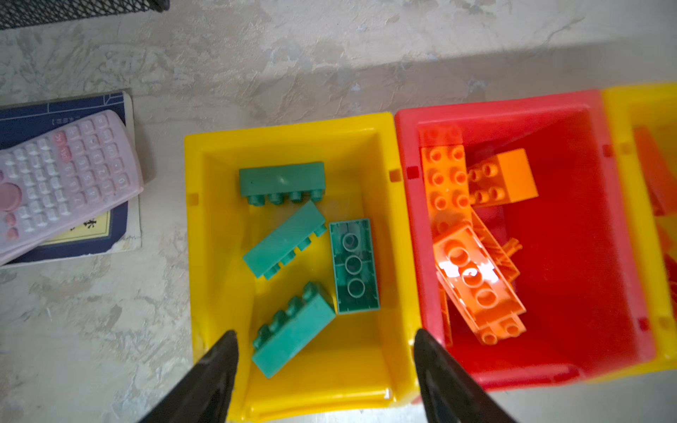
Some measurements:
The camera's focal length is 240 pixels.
find the forward offset of the green brick at (x=297, y=325) from the fingertips along the gripper's axis
A. 5.2 centimetres
B. 2.0 centimetres
C. 3.3 centimetres

A

Along the approach axis only, how far from the fingertips to the yellow bin at (x=353, y=369)?
A. 4.0 centimetres
B. 8.4 centimetres
C. 17.5 centimetres
D. 36.5 centimetres

A

Is the arm lined up on the yellow bin at (x=353, y=369), give or take 5 centimetres?
A. Yes
B. No

B

